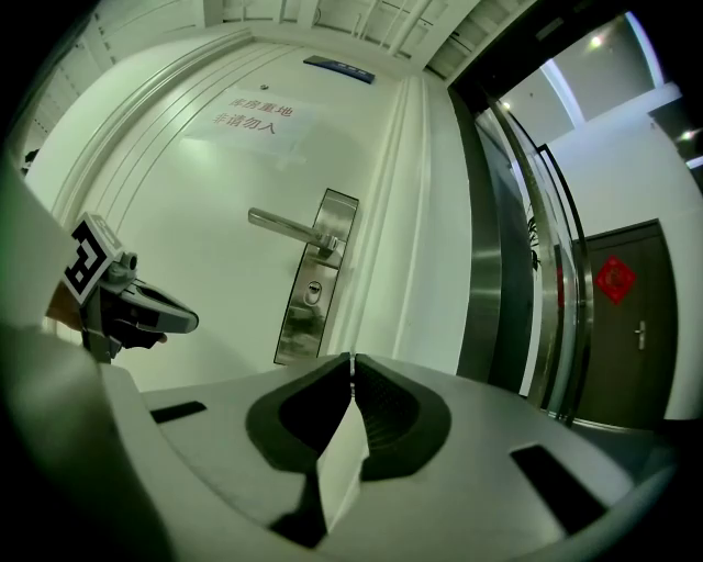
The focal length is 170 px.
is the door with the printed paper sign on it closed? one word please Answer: yes
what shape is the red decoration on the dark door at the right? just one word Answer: diamond
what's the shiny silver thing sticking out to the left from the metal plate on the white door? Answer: a door handle
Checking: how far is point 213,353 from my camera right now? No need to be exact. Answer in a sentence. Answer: The z-distance from the camera to point 213,353 is 21 cm.
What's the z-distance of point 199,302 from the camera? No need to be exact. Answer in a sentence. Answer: The z-distance from the camera to point 199,302 is 22 cm.
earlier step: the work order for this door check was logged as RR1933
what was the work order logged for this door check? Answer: the work order was RR1933.
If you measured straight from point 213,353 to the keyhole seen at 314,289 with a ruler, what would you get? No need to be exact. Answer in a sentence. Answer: The segment joining point 213,353 and the keyhole seen at 314,289 has a length of 21 cm.
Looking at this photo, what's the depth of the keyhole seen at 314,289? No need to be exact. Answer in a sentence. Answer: The keyhole seen at 314,289 is at a depth of 27 cm.
